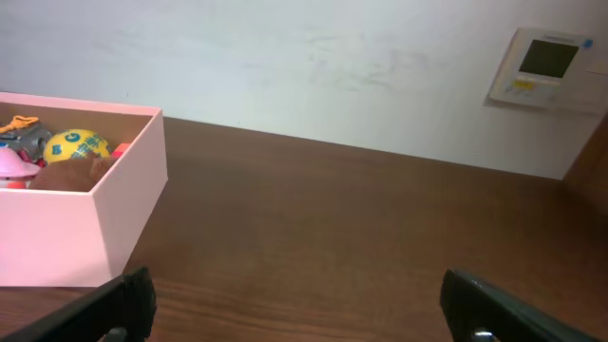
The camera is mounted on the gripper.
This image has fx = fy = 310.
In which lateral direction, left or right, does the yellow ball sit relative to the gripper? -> Left
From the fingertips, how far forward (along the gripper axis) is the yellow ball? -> About 9.6 inches
